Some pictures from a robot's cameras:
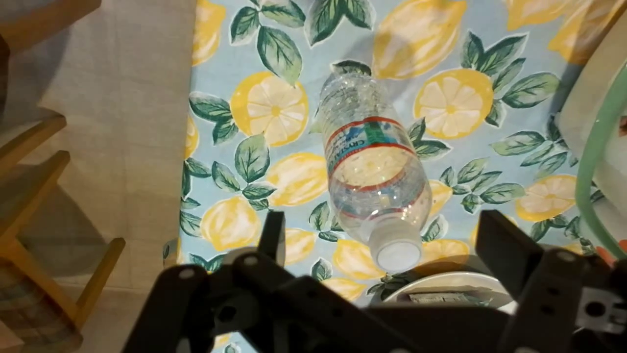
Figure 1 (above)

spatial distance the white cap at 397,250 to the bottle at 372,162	5.4 cm.
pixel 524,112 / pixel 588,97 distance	5.5 cm.
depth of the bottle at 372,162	21.2 cm.
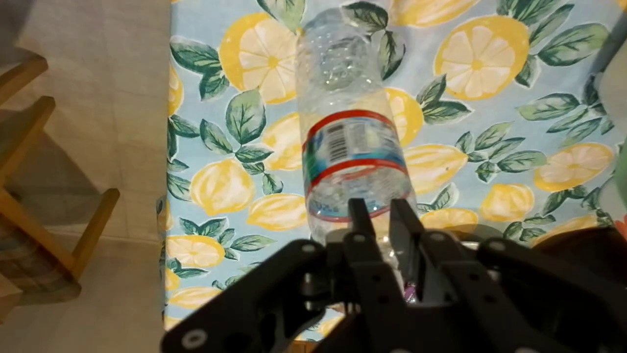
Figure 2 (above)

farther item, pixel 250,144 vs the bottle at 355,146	Pixel 250,144.
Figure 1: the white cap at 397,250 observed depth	18.8 cm.
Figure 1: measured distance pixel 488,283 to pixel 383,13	39.0 cm.
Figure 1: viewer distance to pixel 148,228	143.8 cm.
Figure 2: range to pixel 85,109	117.9 cm.
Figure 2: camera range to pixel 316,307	12.1 cm.
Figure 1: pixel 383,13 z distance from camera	29.8 cm.
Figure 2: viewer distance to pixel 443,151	37.3 cm.
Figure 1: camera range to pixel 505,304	50.8 cm.
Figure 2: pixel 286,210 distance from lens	42.3 cm.
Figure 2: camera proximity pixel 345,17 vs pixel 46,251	Pixel 345,17.
